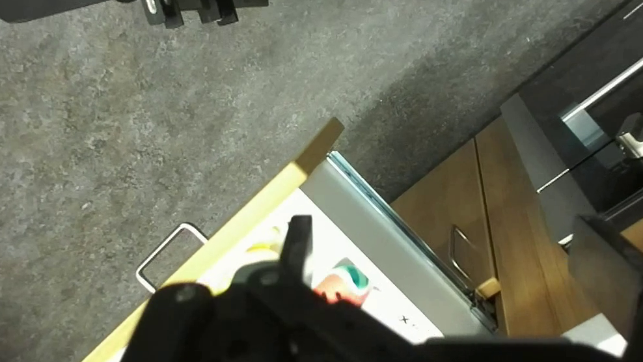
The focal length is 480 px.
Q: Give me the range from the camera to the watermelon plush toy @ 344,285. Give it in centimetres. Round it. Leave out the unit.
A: 48
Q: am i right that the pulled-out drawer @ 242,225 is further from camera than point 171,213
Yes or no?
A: No.
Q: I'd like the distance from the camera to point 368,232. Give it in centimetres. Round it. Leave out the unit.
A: 46
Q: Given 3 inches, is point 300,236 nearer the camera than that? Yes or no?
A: No.
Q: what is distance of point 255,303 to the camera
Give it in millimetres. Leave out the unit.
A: 111
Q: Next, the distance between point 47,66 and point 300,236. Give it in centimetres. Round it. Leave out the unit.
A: 152
